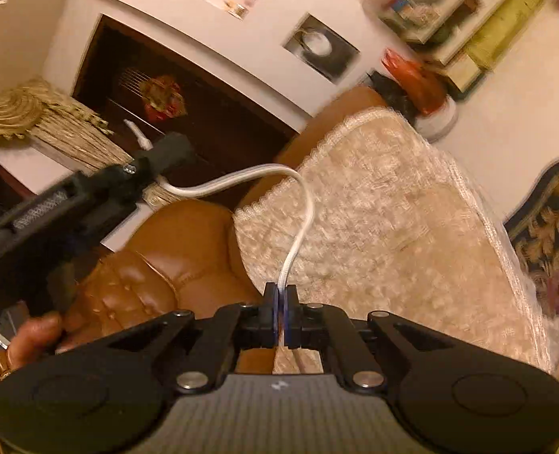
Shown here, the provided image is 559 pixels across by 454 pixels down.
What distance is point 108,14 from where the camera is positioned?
150.5 centimetres

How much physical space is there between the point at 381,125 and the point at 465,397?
663 millimetres

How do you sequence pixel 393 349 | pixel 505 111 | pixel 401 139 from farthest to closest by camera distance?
pixel 505 111 → pixel 401 139 → pixel 393 349

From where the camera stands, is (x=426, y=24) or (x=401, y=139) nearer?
(x=401, y=139)

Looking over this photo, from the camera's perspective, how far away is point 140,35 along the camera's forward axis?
5.254ft

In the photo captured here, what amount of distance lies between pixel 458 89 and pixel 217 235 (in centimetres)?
137.3

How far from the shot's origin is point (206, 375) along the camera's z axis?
6.1 cm

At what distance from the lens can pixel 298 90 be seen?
160.7 centimetres

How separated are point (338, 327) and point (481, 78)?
1762 mm

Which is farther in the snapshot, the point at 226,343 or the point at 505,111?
the point at 505,111

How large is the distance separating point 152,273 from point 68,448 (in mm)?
909

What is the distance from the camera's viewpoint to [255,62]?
5.124 feet

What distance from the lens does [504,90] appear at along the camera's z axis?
1.04 m

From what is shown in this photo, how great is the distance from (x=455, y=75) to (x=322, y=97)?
0.77m

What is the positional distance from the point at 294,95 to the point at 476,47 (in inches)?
43.11

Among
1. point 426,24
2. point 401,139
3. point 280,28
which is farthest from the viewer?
point 280,28

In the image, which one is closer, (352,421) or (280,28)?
(352,421)

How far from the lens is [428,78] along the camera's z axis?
4.163 feet

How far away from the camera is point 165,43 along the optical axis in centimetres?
161.0

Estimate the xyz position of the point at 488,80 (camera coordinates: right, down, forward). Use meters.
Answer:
(1.128, -0.806, 1.188)

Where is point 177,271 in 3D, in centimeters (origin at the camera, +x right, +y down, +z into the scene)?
(-31.4, 13.4, 87.9)

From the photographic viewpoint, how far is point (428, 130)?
52.35 inches

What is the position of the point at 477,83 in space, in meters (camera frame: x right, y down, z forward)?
(1.055, -0.781, 1.213)
